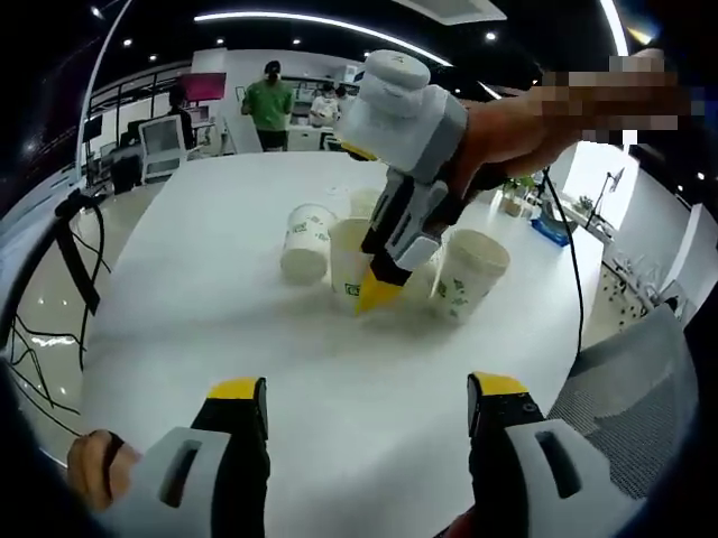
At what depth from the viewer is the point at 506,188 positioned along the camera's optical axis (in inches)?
30.90

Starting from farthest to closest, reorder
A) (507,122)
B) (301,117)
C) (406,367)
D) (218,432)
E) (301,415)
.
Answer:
(301,117)
(406,367)
(301,415)
(507,122)
(218,432)

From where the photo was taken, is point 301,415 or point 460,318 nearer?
point 301,415

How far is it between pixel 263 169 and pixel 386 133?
0.687 metres

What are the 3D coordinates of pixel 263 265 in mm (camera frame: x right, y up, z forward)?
(-135, 4, 292)

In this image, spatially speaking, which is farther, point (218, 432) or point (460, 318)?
point (460, 318)

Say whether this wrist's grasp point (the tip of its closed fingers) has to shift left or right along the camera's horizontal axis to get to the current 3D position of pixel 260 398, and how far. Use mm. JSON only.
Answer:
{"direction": "left", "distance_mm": 43}

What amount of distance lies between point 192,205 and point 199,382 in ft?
1.368

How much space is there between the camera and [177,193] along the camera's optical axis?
17.76 inches

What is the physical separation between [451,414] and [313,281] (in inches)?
8.27

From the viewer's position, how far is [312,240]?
0.257 m

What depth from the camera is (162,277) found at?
0.752 feet

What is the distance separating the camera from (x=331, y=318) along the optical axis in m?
0.242

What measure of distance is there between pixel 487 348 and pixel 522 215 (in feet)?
2.604

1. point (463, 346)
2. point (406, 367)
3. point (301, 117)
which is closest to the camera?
point (406, 367)

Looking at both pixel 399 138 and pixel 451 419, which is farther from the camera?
pixel 451 419

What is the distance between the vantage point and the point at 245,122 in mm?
1085

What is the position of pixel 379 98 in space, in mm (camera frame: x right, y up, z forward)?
(8, 92, 103)

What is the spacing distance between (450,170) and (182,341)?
0.901ft

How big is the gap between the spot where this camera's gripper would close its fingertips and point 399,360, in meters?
0.103

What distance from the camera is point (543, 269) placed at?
1.449ft

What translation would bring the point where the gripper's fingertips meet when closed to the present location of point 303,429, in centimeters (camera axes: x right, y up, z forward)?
(-4.4, -7.2, 2.0)

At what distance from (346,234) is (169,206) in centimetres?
46.7

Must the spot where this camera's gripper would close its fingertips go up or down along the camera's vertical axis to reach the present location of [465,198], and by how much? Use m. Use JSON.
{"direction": "up", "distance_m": 0.099}

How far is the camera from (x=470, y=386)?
0.097 meters

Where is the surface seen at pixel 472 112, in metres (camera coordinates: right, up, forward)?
(0.073, 0.106, 0.123)

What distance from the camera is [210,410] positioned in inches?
2.54
